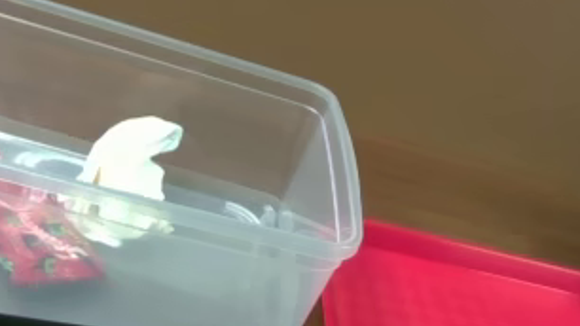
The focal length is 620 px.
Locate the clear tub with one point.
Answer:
[294, 213]

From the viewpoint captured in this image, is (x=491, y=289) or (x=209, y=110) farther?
(x=491, y=289)

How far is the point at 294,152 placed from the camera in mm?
427

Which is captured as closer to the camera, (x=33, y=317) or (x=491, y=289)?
(x=33, y=317)

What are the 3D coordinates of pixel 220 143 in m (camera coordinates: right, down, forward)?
(-0.047, -0.013, 0.427)

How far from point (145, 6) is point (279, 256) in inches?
15.36

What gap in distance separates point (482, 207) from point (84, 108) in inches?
14.47

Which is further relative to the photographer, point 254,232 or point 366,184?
point 366,184

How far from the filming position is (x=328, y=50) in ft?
1.990

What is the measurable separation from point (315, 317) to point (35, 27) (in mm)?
249

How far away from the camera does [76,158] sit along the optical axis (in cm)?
42.6

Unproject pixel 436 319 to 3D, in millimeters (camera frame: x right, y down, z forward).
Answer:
(98, 104, 403)

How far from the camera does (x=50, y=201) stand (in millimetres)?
244

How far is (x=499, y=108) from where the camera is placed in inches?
25.54

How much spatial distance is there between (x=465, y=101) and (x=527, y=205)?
0.411 ft

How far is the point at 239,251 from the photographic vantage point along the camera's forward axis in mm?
257

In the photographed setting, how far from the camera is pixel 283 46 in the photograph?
1.976 ft

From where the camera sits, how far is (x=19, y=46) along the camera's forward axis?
0.395 m
